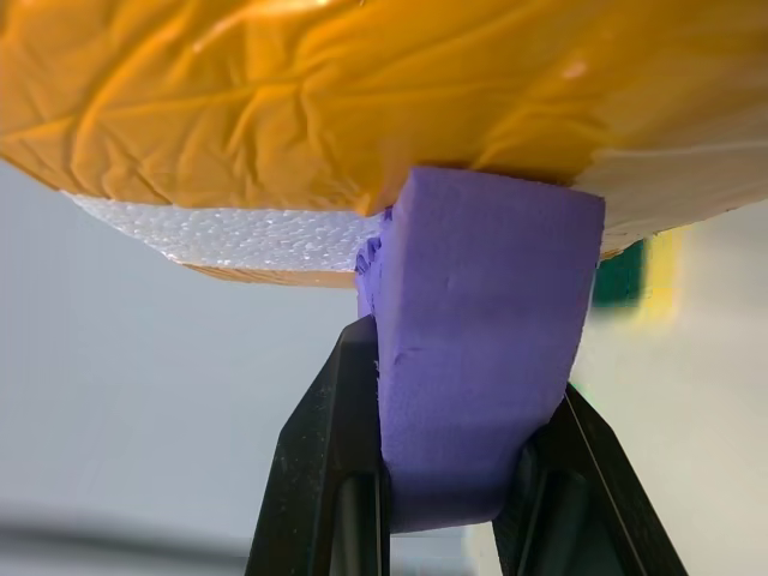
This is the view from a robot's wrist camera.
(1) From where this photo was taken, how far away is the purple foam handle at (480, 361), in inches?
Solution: 2.3 inches
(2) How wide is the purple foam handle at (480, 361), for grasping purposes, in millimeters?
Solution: 26 millimeters
